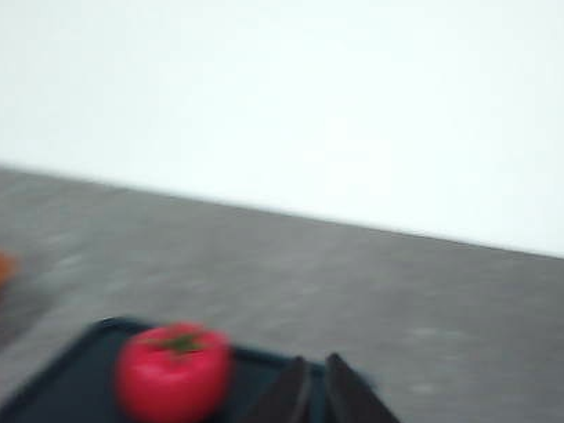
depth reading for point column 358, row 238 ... 74 cm
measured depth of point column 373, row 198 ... 75 cm
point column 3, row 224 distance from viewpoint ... 77 cm
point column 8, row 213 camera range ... 80 cm
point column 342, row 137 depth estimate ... 73 cm
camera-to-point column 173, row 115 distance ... 80 cm
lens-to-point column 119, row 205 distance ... 82 cm
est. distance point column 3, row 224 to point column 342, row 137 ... 42 cm
